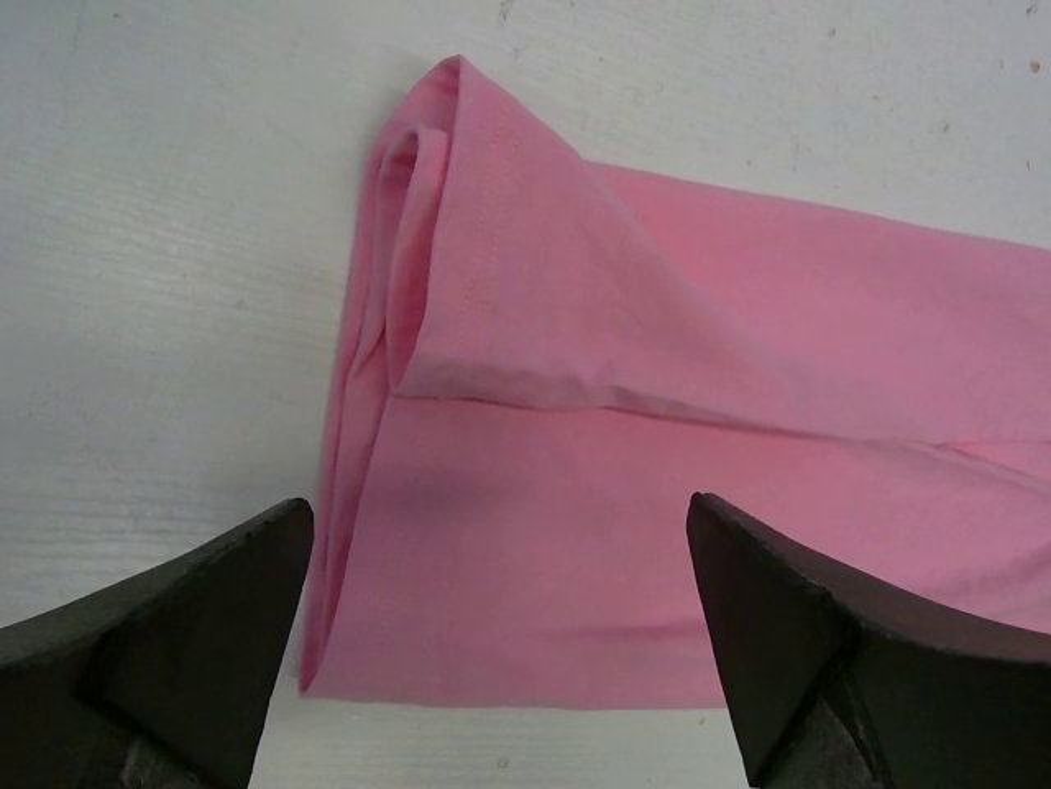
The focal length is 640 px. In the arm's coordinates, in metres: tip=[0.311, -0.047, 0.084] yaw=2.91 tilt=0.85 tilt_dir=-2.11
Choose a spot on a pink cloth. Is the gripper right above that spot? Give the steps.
Pink cloth: pixel (585, 344)
Going straight down, the gripper lands at: (439, 463)
Offset right in the picture ≈ 0.043 m
Offset up in the picture ≈ 0.040 m
Picture right, in the arm's axes = (cos(yaw), sin(yaw)) = (cos(2.91), sin(2.91)) = (-0.973, 0.230)
Picture up, in the arm's axes = (-sin(yaw), cos(yaw)) = (-0.230, -0.973)
Move = offset right · picture right + offset up · picture up = 0.043 · (-0.973, 0.230) + 0.040 · (-0.230, -0.973) = (-0.051, -0.029) m
New position = tip + move = (0.311, -0.047) + (-0.051, -0.029) = (0.260, -0.076) m
Distance to move = √((-0.051)² + (-0.029)²) = 0.059 m
Lined up (within 0.02 m)? 0.059 ≥ 0.02, so no
